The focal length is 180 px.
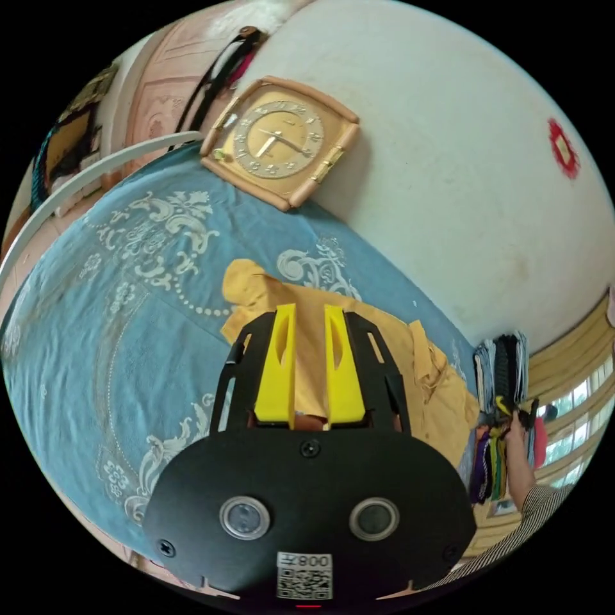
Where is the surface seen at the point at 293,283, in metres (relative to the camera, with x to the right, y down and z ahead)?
(-0.033, -0.066, 0.396)

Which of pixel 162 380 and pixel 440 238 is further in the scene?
pixel 440 238

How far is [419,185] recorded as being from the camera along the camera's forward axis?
459mm

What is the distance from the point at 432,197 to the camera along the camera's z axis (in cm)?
47.2

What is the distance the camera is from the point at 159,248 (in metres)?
0.27

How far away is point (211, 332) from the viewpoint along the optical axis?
265 mm

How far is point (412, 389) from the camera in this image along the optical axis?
430 mm

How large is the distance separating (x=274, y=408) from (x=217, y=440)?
0.03 m

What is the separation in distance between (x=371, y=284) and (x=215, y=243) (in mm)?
454

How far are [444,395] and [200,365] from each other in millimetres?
744

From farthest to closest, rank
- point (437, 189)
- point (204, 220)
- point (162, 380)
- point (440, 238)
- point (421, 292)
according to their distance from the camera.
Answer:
1. point (421, 292)
2. point (440, 238)
3. point (437, 189)
4. point (204, 220)
5. point (162, 380)

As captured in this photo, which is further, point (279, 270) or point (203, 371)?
point (279, 270)

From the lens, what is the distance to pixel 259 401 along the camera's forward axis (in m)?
0.07

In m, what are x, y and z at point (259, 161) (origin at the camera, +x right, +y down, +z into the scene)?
(-0.158, -0.482, 0.440)

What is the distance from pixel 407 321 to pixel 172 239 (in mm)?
696

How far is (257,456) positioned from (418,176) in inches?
29.50

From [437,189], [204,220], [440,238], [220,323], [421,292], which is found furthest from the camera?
[421,292]

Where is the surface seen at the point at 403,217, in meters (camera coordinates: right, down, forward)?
(0.357, -0.358, 0.566)

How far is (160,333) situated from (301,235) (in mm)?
422

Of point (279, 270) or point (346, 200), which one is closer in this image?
point (279, 270)

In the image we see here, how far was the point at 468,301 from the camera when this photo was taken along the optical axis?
0.73 m

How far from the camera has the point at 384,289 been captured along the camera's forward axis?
571 mm

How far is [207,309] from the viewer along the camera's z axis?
27.8cm
